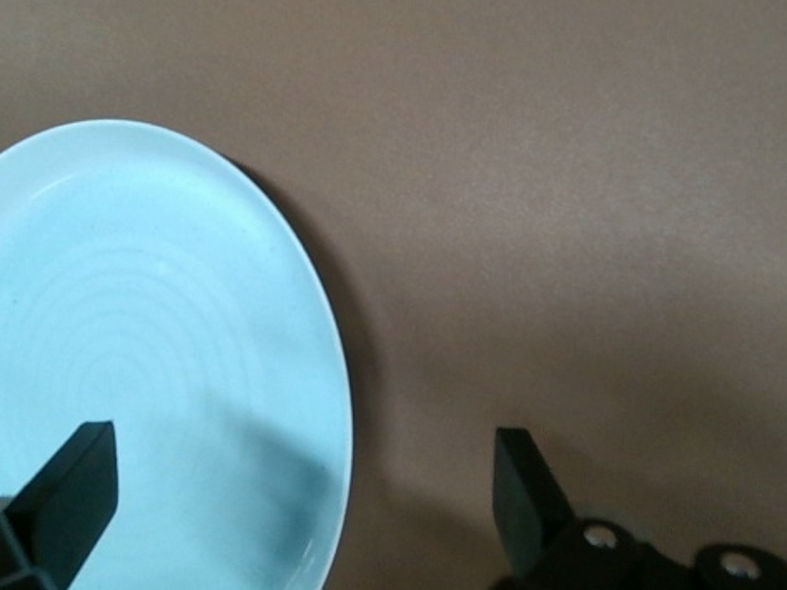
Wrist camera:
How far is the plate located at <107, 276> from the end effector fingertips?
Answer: Something like 9.7 cm.
